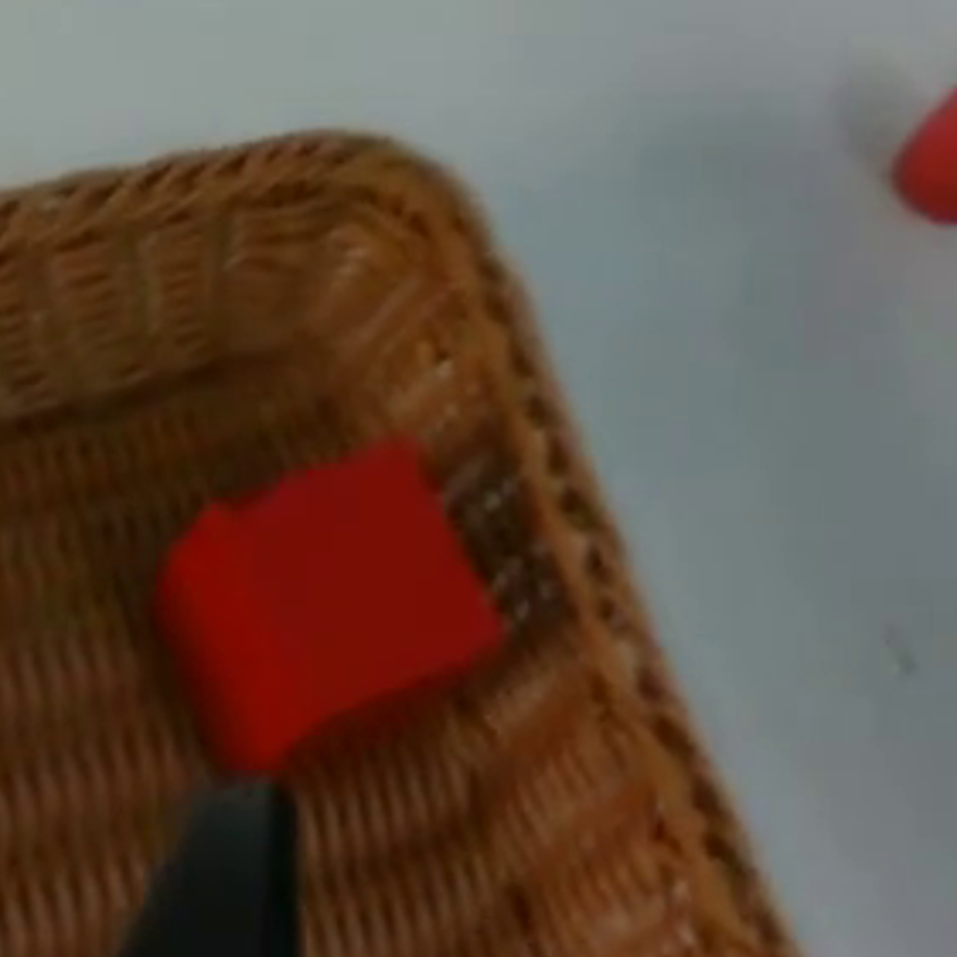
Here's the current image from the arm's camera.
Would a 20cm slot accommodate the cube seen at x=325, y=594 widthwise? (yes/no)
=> yes
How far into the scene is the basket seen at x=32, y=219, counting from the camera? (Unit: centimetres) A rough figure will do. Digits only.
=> 45
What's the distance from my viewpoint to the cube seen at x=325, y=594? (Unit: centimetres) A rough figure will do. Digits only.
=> 42
